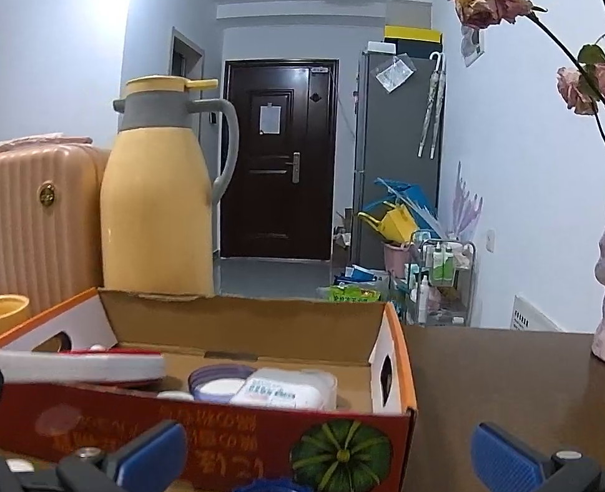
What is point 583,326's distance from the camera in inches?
38.13

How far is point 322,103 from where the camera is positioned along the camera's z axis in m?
4.48

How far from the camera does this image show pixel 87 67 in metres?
2.56

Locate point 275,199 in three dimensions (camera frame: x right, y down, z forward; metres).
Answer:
(-0.275, -0.464, 4.649)

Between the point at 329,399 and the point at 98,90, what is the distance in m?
2.81

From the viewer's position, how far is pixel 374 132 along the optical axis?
9.652ft

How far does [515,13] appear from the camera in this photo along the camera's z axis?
1.206 feet

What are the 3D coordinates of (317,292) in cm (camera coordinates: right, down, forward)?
(11.8, 37.0, 367.8)

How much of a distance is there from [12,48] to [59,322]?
317.6cm

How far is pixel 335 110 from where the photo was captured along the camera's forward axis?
4475 mm

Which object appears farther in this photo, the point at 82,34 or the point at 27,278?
the point at 82,34

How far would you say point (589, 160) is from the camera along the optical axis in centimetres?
99.2

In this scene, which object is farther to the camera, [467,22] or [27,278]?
[27,278]

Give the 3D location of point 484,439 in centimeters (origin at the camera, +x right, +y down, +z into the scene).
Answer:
(5.2, 5.4, 11.6)

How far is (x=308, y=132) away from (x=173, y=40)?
1.69 meters

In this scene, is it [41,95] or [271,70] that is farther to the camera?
[271,70]

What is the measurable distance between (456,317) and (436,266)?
11.75 inches

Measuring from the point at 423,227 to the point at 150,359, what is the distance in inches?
88.36

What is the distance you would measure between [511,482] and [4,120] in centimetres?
343.3

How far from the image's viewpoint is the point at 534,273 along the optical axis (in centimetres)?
131.3

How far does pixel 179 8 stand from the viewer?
333.0cm

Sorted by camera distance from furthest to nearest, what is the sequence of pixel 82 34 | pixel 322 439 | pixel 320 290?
1. pixel 320 290
2. pixel 82 34
3. pixel 322 439

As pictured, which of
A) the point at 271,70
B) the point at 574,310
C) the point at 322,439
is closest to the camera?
the point at 322,439
